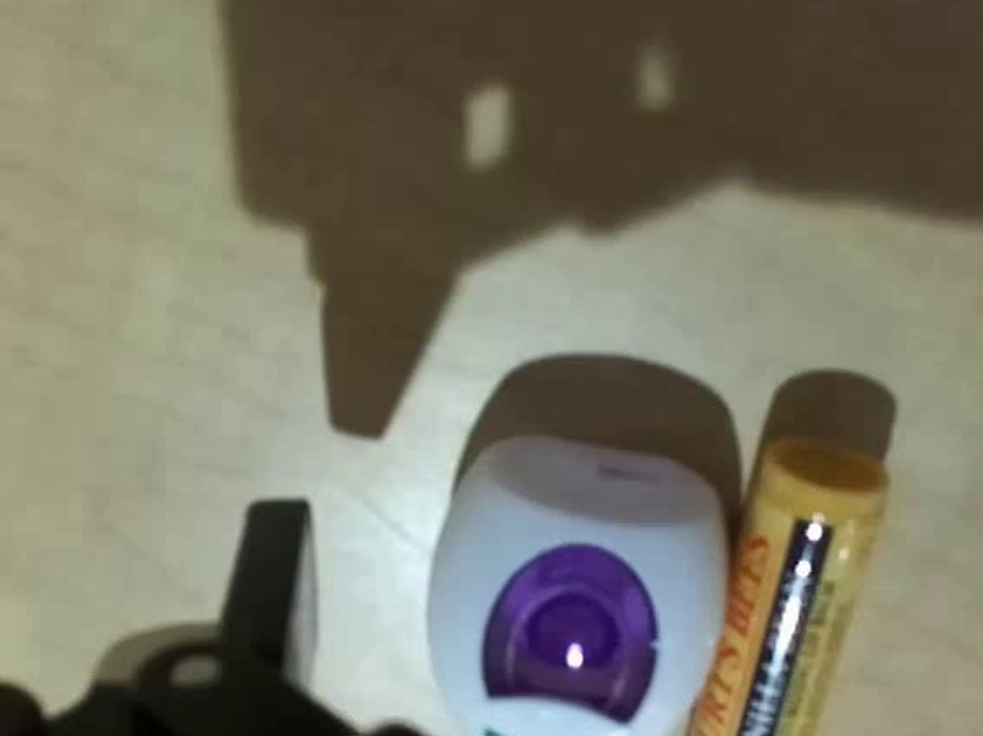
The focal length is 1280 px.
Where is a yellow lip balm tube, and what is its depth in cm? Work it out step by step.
Location: (791, 613)
Endpoints: (724, 616), (841, 646)
Size in pixels = sqrt((841 - 724)**2 + (646 - 616)**2) = 121 px
Actual size ~ 1.5 cm
Distance = focal length * actual size / size in pixels = 1280 * 1.5 / 121 = 15.9 cm
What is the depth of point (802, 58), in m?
0.148
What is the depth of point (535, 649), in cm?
15.9
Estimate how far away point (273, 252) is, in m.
0.169
